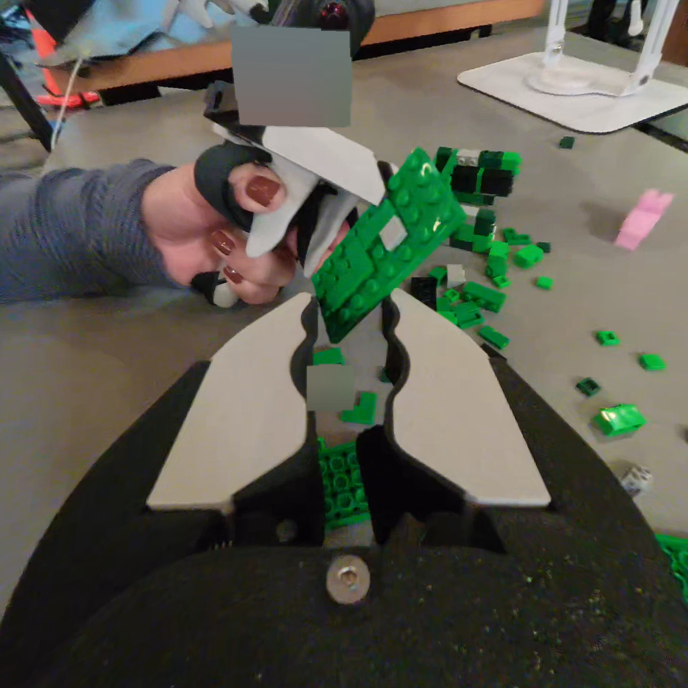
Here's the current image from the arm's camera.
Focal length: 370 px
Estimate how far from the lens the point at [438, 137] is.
I'd say 368 millimetres.
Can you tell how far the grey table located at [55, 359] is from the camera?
The grey table located at [55, 359] sits about 231 millimetres away.
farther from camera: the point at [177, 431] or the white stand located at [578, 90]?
The white stand located at [578, 90] is the farther one.
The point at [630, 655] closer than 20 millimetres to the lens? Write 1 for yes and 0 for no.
0
